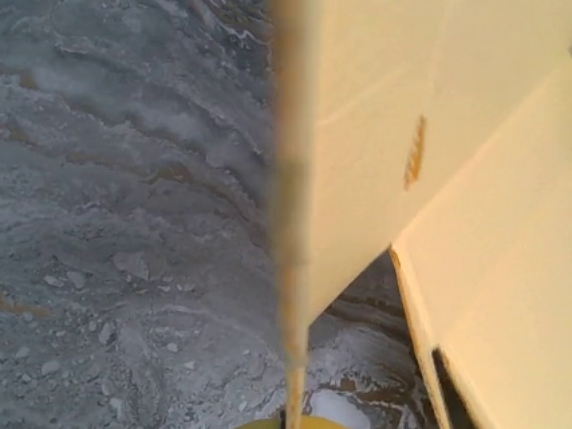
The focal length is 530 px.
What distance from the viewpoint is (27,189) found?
0.14 m

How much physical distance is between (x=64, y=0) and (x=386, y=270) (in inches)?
5.57

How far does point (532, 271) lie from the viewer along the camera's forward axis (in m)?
0.19

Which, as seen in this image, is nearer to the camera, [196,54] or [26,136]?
[26,136]

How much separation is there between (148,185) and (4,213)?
4.1 cm

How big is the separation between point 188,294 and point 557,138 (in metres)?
0.16

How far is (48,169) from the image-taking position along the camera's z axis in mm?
150

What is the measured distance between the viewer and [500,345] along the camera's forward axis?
0.17m

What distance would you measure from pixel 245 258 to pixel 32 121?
74 mm

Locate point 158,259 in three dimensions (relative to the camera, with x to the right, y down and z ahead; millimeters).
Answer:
(-37, 13, 153)

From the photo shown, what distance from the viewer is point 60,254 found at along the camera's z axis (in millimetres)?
142

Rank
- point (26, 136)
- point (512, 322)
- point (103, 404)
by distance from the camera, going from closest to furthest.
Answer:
point (103, 404) → point (26, 136) → point (512, 322)

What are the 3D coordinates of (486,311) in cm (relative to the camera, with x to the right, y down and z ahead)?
(6.5, 3.2, 17.0)

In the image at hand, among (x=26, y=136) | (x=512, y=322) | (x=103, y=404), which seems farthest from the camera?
(x=512, y=322)

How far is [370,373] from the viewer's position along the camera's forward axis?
0.553ft

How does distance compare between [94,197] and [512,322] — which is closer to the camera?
[94,197]

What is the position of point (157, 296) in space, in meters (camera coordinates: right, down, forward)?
(-0.037, 0.024, 0.148)

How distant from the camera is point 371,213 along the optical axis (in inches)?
4.76

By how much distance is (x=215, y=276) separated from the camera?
159 millimetres

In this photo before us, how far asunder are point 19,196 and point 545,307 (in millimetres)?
175

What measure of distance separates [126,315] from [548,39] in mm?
169

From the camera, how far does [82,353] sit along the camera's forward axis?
0.438 feet

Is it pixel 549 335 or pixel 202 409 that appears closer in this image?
pixel 202 409
